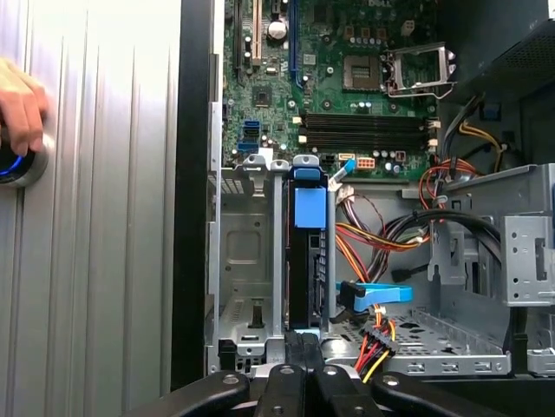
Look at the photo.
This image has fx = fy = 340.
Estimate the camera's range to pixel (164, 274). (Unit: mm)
374 mm
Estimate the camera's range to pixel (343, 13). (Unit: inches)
15.1 in
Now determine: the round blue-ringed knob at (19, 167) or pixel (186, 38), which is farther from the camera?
The round blue-ringed knob at (19, 167)
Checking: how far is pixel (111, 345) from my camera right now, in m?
0.366 m
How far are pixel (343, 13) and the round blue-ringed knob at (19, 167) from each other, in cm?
38.4 cm
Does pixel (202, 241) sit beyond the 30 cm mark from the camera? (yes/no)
No
